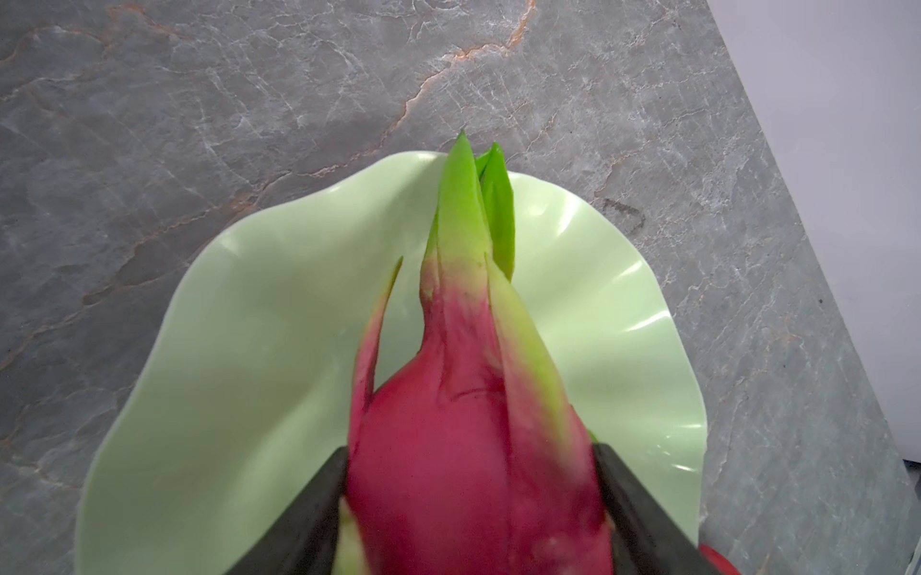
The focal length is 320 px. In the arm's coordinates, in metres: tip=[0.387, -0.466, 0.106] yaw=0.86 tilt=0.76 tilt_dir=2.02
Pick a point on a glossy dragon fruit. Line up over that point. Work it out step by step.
Glossy dragon fruit: pixel (471, 486)
Going straight down, the gripper lands at: (461, 469)
Gap right in the picture ≈ -0.008 m, after correcting for the viewing angle (in raw pixels, the point is right of the landing spot)
Gap up in the picture ≈ 0.005 m, after correcting for the viewing angle (in raw pixels, the point is below the landing spot)
Picture right, in the arm's axes = (cos(yaw), sin(yaw)) = (cos(0.86), sin(0.86)) = (0.652, 0.758)
Picture up, in the arm's axes = (-sin(yaw), cos(yaw)) = (-0.758, 0.652)
Move = gap right × picture right + gap up × picture up = -0.008 × (0.652, 0.758) + 0.005 × (-0.758, 0.652) = (-0.009, -0.003) m
New position = tip + move = (0.387, -0.466) + (-0.009, -0.003) = (0.378, -0.469) m
Length of the move = √((-0.009)² + (-0.003)²) = 0.009 m
Already lined up (within 0.02 m)? 0.009 < 0.02, so yes
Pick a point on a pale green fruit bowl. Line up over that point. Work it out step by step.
Pale green fruit bowl: pixel (231, 422)
Going straight down, the gripper lands at: (461, 469)
Gap right in the picture ≈ -0.068 m
Gap up in the picture ≈ 0.011 m
Picture right, in the arm's axes = (cos(yaw), sin(yaw)) = (cos(0.86), sin(0.86)) = (0.652, 0.758)
Picture up, in the arm's axes = (-sin(yaw), cos(yaw)) = (-0.758, 0.652)
Move = gap right × picture right + gap up × picture up = -0.068 × (0.652, 0.758) + 0.011 × (-0.758, 0.652) = (-0.053, -0.044) m
New position = tip + move = (0.387, -0.466) + (-0.053, -0.044) = (0.334, -0.510) m
Length of the move = √((-0.053)² + (-0.044)²) = 0.069 m
Already lined up (within 0.02 m)? 0.069 ≥ 0.02, so no
